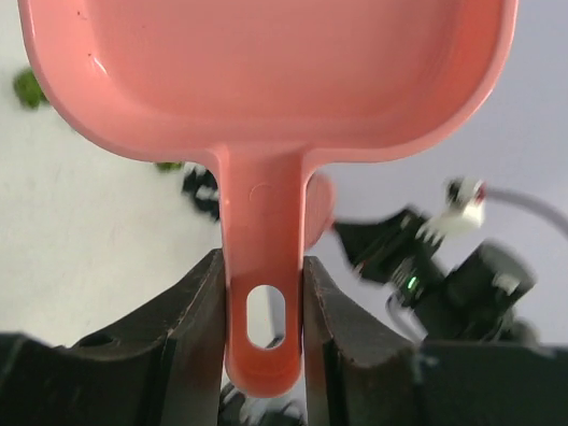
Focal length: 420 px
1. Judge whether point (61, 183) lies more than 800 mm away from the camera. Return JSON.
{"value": false}
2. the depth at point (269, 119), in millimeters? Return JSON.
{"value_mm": 142}
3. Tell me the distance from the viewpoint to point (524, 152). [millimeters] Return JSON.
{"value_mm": 712}
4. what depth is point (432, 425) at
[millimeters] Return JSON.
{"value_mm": 30}
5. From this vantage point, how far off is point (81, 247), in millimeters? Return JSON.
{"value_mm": 480}
